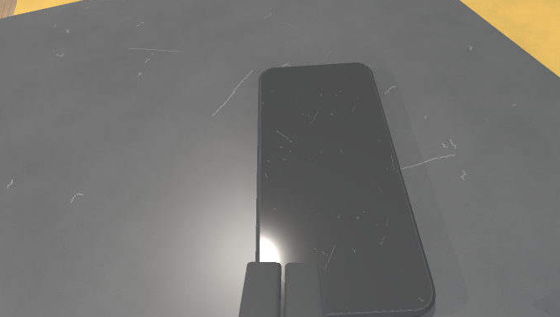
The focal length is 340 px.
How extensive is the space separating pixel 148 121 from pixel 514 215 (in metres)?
0.195

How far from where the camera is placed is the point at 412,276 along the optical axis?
0.131 meters

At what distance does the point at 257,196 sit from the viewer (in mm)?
157

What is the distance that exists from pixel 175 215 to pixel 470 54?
0.204m

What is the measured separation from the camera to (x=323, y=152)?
0.549 feet

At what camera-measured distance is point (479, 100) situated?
192mm

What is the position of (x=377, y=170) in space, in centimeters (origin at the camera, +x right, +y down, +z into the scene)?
(4.6, 0.6, 16.0)

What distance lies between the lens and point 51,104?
0.212 metres

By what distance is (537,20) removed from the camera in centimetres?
23.2

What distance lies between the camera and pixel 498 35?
0.224 m

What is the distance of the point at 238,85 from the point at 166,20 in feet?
0.324

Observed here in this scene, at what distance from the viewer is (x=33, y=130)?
0.655 feet

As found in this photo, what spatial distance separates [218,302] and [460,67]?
193mm

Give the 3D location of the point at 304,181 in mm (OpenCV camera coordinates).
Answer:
(11, 11, 159)

